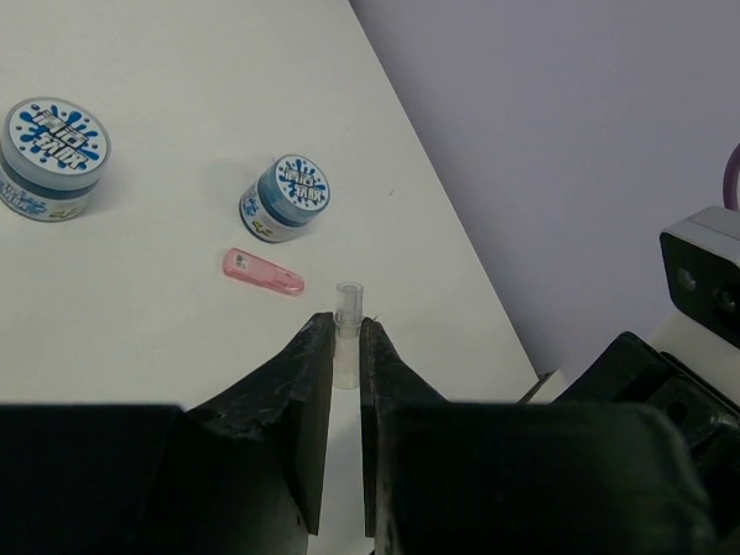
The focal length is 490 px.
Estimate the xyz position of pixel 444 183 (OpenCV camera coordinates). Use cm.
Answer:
(12.1, -15.2, 78.9)

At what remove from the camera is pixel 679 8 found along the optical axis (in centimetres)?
54.2

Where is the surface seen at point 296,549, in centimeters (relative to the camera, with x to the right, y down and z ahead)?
(-1.3, 4.9, 8.7)

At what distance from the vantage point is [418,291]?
2.031ft

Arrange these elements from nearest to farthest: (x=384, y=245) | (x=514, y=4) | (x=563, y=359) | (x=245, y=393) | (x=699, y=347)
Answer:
(x=245, y=393), (x=699, y=347), (x=384, y=245), (x=514, y=4), (x=563, y=359)

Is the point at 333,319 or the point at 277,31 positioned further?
the point at 277,31

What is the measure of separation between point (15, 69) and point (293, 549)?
0.471m

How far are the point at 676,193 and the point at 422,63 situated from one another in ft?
1.344

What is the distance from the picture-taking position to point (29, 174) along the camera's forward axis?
1.043 ft

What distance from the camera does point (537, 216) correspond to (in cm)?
70.6

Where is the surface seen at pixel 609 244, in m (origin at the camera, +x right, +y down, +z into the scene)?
(0.322, -0.045, 0.654)

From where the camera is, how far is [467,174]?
29.91 inches

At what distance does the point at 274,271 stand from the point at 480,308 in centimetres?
33.6

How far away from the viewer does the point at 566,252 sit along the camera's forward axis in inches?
27.30

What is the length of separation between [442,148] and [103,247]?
540mm

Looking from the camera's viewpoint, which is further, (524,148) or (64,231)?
(524,148)

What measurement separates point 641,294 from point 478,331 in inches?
8.65

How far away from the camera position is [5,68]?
15.31 inches

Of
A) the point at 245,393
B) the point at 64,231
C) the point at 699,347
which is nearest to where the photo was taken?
the point at 245,393

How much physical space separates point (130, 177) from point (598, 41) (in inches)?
22.23

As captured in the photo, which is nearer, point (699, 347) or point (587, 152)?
point (699, 347)

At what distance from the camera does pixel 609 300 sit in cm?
67.3

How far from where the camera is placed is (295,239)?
1.708ft
